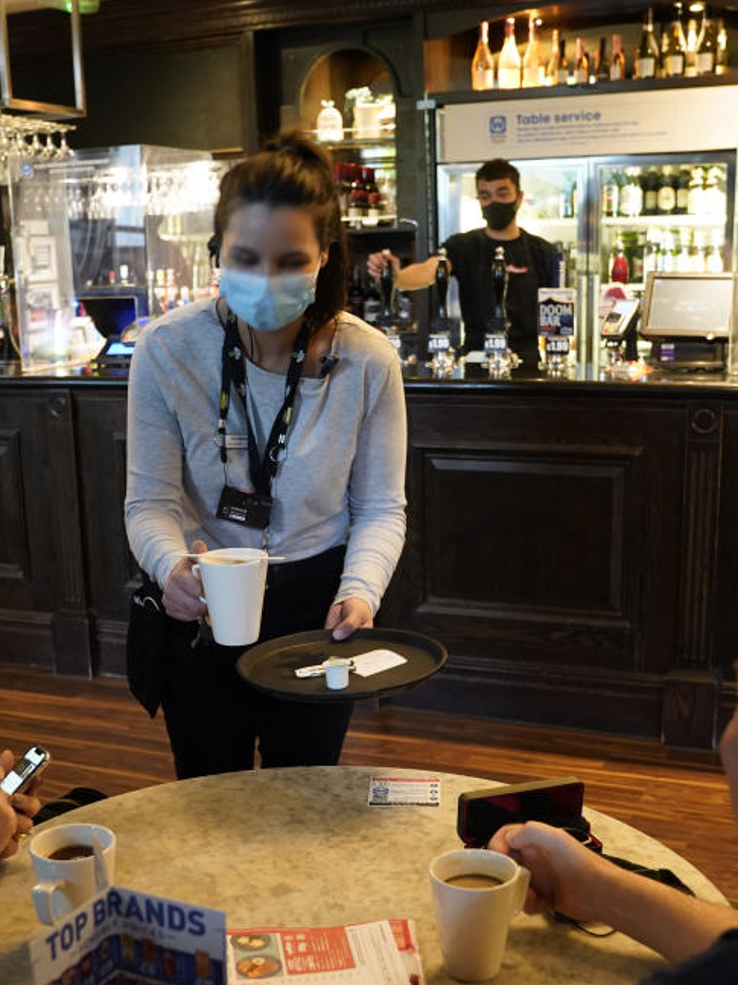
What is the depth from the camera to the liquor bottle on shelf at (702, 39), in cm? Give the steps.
Edges: (700, 2), (699, 76)
Real size across the line of sight ≈ 37.4 cm
Size in pixels = √((700 − 699)² + (76 − 2)²) = 74 px
Focal length ≈ 1290 px
Distance = focal length × real size / size in pixels = 1290 × 37.4 / 74 = 652.0 cm
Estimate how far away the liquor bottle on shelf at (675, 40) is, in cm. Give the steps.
Edges: (675, 2), (673, 76)
Real size across the line of sight ≈ 37.8 cm
Size in pixels = √((675 − 673)² + (76 − 2)²) = 74 px
Distance = focal length × real size / size in pixels = 1290 × 37.8 / 74 = 658.9 cm
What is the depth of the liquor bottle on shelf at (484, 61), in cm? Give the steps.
Edges: (483, 21), (483, 91)
Real size across the line of sight ≈ 37.1 cm
Size in pixels = 91 − 21 = 70 px
Distance = focal length × real size / size in pixels = 1290 × 37.1 / 70 = 683.7 cm
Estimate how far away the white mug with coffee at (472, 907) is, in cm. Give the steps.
Edges: (478, 849), (478, 983)
Real size across the line of sight ≈ 12.8 cm
Size in pixels = 983 − 849 = 134 px
Distance = focal length × real size / size in pixels = 1290 × 12.8 / 134 = 123.2 cm
